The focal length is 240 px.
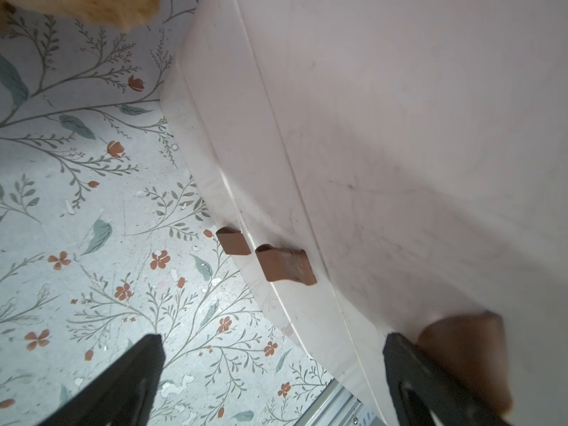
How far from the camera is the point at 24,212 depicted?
160mm

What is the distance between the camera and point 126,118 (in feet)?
0.615

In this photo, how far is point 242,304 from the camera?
0.258 m

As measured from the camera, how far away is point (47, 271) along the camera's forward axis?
16.9cm

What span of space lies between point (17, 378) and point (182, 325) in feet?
0.364

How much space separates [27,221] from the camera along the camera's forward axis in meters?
0.161

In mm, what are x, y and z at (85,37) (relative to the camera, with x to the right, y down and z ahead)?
(-144, -120, 168)

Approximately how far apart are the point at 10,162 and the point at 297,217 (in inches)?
7.72

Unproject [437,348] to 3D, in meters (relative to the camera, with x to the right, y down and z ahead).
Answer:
(0.049, 0.041, 0.078)

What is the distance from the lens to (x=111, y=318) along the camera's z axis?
193 millimetres

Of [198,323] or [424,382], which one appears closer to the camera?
[424,382]

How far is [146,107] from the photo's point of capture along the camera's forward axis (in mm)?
194

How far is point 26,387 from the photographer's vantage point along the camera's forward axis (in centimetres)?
16.8

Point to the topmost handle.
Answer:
(467,354)

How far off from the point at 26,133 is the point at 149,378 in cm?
18.5

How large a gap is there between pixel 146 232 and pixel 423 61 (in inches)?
8.49

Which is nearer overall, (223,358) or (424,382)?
(424,382)

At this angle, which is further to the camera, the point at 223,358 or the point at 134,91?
the point at 223,358
